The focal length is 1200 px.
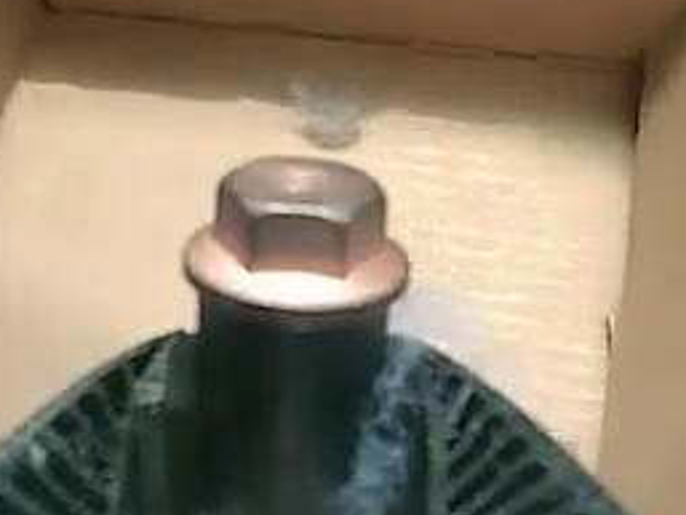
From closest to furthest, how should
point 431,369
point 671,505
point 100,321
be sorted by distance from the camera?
point 431,369, point 671,505, point 100,321

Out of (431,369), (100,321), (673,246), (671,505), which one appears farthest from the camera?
(100,321)

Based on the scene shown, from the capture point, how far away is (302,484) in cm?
11.5

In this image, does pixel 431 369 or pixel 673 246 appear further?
pixel 673 246

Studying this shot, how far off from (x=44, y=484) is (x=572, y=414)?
0.397 ft

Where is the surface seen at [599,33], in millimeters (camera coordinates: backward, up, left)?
(-222, 42, -48)

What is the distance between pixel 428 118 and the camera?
22.9 centimetres

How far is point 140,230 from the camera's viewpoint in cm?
22.6

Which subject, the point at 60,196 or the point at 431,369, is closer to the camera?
the point at 431,369

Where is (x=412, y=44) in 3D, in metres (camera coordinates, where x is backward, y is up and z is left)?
(-0.235, 0.042, -0.014)

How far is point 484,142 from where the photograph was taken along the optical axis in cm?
22.5

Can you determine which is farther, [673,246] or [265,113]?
[265,113]

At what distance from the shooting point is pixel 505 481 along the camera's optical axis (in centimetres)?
10.5

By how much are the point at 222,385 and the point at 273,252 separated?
0.55 inches

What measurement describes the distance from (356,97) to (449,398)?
12.3 cm

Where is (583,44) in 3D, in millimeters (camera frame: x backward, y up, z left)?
(-227, 41, -46)

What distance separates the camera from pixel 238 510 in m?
0.117

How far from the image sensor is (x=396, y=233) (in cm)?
22.0

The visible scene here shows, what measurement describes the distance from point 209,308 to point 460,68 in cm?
13.3

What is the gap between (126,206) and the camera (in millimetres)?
228

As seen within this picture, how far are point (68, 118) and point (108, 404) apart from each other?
0.135 metres

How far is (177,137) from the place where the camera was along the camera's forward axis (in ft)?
0.763
